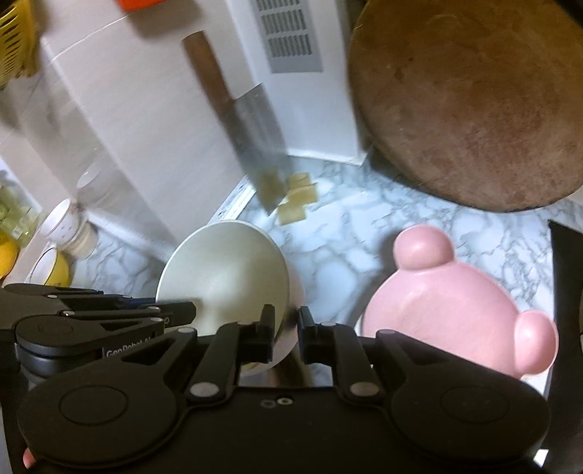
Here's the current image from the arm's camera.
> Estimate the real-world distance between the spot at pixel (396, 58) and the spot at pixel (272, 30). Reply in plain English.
Measured point to point, the spot at pixel (396, 58) and the spot at pixel (272, 30) are 165 millimetres apart.
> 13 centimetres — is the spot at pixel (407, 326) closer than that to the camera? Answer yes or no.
No.
